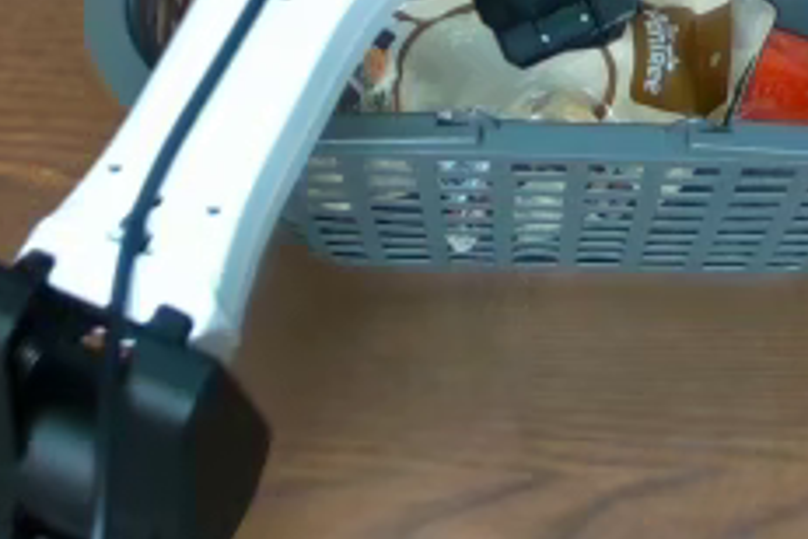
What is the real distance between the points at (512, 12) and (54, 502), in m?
0.306
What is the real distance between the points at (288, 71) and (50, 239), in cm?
9.1
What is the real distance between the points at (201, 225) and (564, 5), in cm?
28.5
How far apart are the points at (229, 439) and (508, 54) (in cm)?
27.9
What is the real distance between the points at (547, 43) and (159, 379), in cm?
31.4
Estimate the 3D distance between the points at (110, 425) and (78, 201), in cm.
7.1
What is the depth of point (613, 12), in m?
0.729
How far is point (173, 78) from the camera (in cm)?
51.0
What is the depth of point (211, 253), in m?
0.496
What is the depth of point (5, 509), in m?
0.546
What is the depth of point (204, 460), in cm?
50.9
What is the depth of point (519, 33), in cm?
73.7
